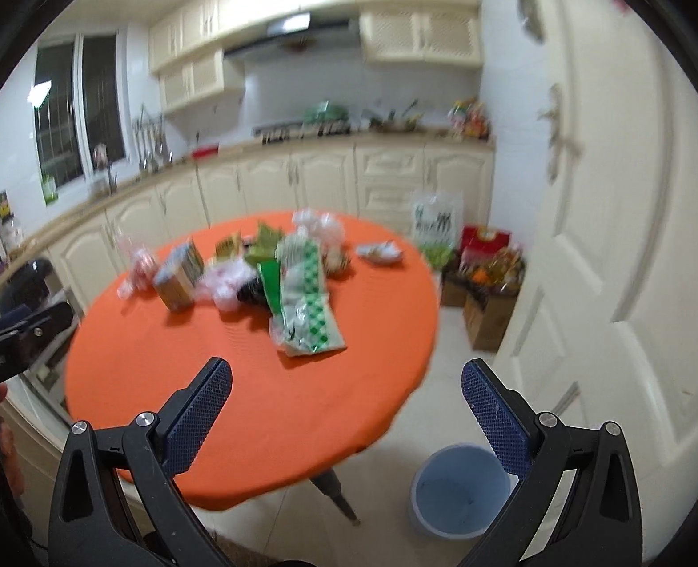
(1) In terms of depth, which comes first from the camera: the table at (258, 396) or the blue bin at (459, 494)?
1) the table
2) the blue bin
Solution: 1
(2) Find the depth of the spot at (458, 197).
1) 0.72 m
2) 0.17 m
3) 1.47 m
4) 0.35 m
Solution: 3
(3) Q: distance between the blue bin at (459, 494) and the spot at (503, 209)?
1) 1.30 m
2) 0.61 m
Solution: 1
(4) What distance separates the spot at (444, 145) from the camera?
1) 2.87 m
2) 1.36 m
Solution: 2
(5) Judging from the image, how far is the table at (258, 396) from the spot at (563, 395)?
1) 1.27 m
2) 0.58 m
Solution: 2
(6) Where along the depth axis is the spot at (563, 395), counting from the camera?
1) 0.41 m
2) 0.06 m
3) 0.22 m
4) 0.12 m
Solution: 1
